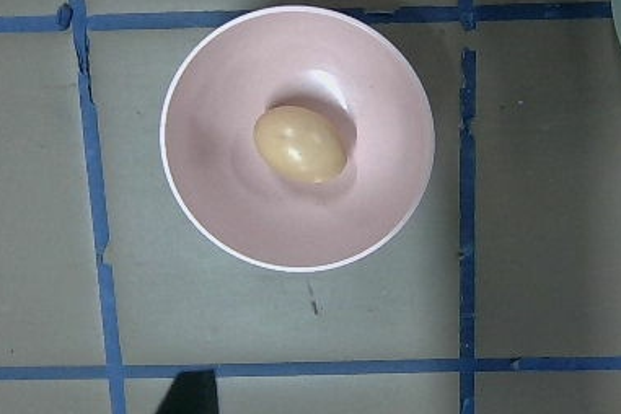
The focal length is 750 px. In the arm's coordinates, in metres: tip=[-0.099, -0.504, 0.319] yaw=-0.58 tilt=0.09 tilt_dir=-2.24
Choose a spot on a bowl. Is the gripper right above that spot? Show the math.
Bowl: pixel (224, 189)
Spot straight below the gripper: (410, 123)
Error right in the image ≈ -0.111 m
Error up in the image ≈ -0.043 m
Image right, in the arm's axes = (cos(yaw), sin(yaw)) = (cos(-0.58), sin(-0.58)) = (0.836, -0.548)
Image up, in the arm's axes = (-sin(yaw), cos(yaw)) = (0.548, 0.836)
Move = error right × image right + error up × image up = -0.111 × (0.836, -0.548) + (-0.043) × (0.548, 0.836) = (-0.116, 0.025) m
Goal = tip + move = (-0.099, -0.504) + (-0.116, 0.025) = (-0.215, -0.479) m
Distance to move = √((-0.116)² + 0.025²) = 0.119 m
Lined up (within 0.02 m)? 0.119 ≥ 0.02, so no
